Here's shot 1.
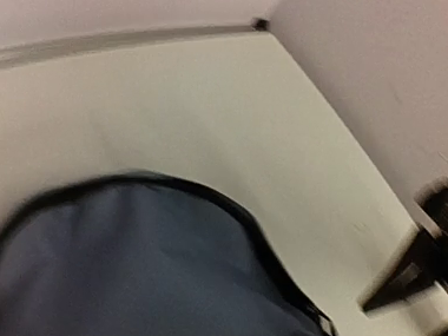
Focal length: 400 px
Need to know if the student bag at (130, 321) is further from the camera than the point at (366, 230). no
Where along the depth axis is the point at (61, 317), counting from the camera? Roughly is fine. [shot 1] 270 mm
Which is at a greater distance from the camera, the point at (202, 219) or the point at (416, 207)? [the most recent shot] the point at (416, 207)
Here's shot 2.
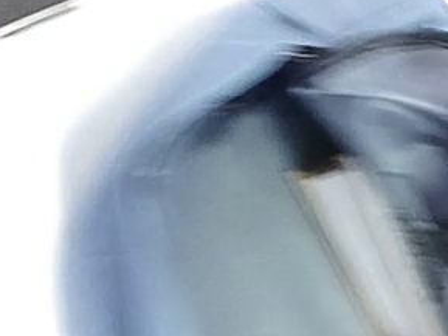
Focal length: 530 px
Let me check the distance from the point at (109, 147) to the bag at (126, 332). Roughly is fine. 107 mm
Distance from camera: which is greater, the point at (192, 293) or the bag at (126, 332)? the point at (192, 293)
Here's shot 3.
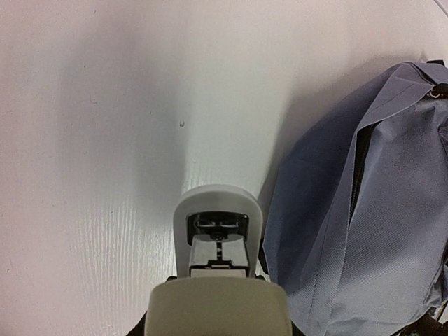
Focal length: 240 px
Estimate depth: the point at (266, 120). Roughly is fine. 200 mm
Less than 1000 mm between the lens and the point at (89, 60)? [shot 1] yes
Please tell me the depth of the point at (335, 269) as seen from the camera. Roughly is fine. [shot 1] 522 mm
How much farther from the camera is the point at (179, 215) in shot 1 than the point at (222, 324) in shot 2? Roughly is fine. 52 mm
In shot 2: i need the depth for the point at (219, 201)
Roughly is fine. 315 mm
